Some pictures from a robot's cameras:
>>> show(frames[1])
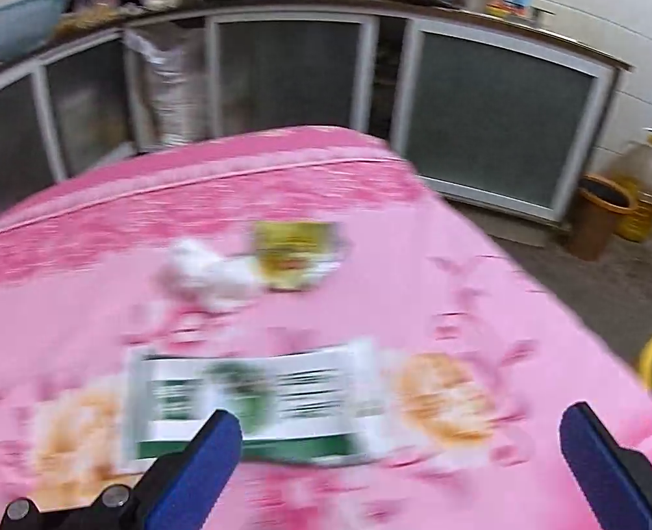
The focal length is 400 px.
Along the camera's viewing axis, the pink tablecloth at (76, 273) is 13.8 inches out.
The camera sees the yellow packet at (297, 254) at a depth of 13.3 inches.
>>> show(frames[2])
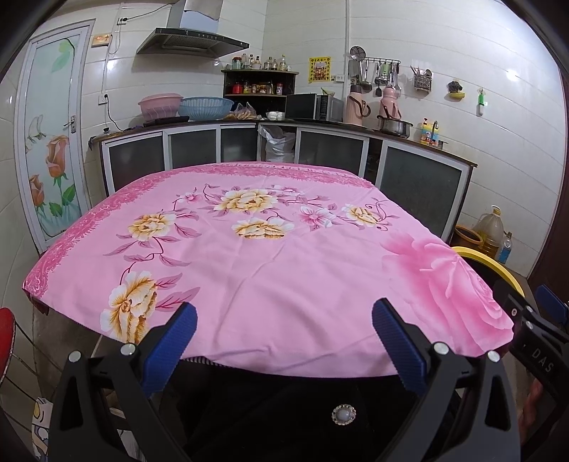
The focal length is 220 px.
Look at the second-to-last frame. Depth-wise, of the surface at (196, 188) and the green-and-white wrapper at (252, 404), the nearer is the green-and-white wrapper at (252, 404).
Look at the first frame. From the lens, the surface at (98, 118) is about 55.1 inches away.
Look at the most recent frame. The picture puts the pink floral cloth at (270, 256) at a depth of 11.4 inches.
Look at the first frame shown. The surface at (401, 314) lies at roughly 12.5 inches from the camera.
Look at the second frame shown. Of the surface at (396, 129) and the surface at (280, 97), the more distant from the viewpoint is the surface at (280, 97).
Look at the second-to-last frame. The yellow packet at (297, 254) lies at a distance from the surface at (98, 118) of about 60.9 inches.
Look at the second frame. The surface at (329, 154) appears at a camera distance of 61.4 inches.
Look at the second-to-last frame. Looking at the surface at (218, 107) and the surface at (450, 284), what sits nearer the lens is the surface at (450, 284).
